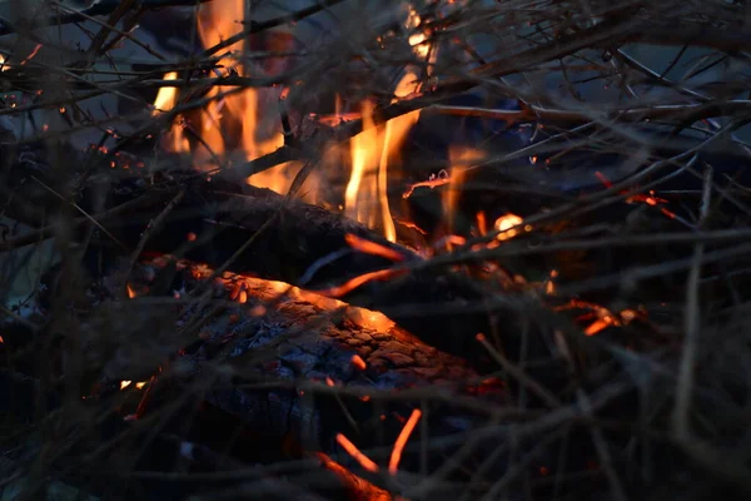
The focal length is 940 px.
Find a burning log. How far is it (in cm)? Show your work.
Pixel: (299, 253)
Opposite edges: (112, 189), (510, 325)
Size in the image = √((510 − 112)² + (325 − 189)²) = 421 px
True size ≈ 45.0 cm
Depth = focal length × true size / size in the image = 940 × 45.0 / 421 = 100.5 cm
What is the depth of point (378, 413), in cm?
91.8
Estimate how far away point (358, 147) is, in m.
1.278
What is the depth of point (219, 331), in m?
1.091
